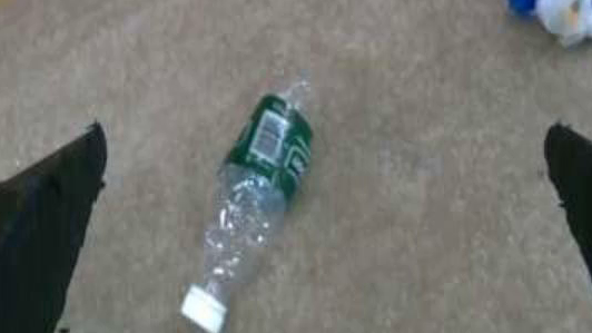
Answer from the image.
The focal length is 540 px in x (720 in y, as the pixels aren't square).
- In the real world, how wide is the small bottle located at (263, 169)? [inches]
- 2.0 in, roughly.
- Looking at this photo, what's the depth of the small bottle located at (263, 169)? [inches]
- The small bottle located at (263, 169) sits about 15.6 in away.
